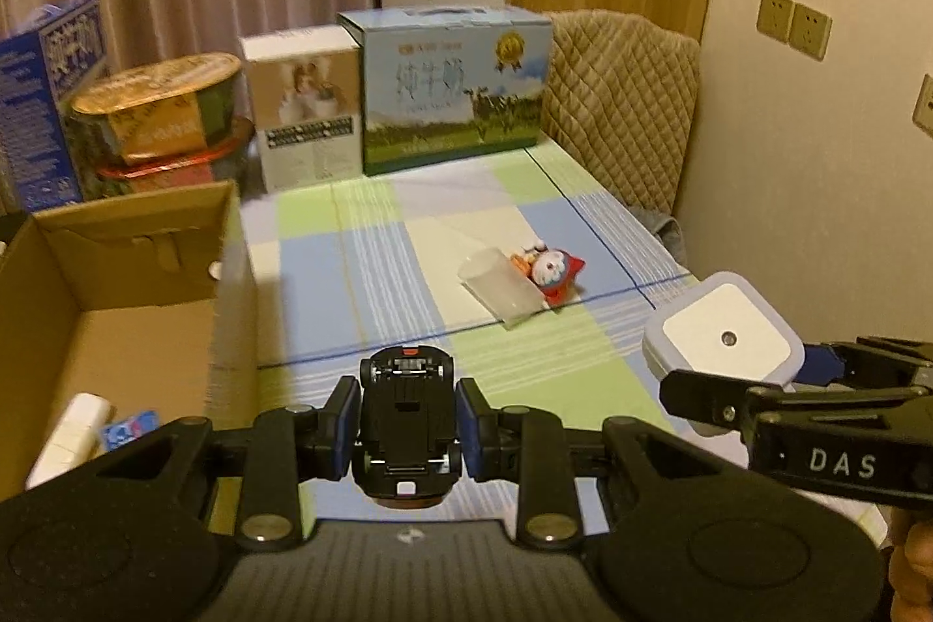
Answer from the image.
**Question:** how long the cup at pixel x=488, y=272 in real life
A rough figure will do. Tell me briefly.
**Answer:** Approximately 81 millimetres.

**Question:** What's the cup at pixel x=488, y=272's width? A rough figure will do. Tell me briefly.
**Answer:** I'd estimate 47 millimetres.

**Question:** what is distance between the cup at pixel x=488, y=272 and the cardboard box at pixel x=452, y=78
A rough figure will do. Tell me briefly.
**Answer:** ~276 millimetres

